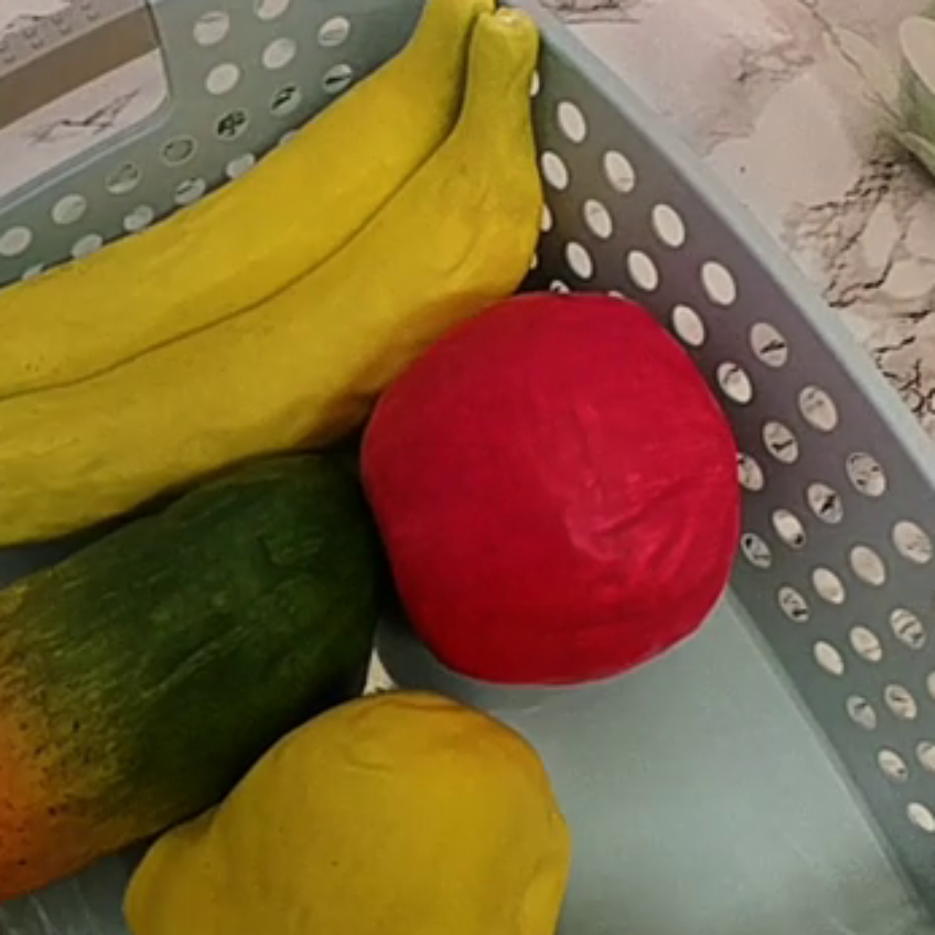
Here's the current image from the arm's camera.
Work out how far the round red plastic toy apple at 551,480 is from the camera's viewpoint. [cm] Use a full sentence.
The distance from the camera to the round red plastic toy apple at 551,480 is 14.5 cm.
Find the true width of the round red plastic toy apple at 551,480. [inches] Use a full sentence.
The real width of the round red plastic toy apple at 551,480 is roughly 2.5 in.
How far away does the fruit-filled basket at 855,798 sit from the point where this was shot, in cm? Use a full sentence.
Along the camera's viewing axis, the fruit-filled basket at 855,798 is 19.8 cm out.
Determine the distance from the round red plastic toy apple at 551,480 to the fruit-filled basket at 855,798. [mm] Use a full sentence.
The straight-line distance between the round red plastic toy apple at 551,480 and the fruit-filled basket at 855,798 is 126 mm.
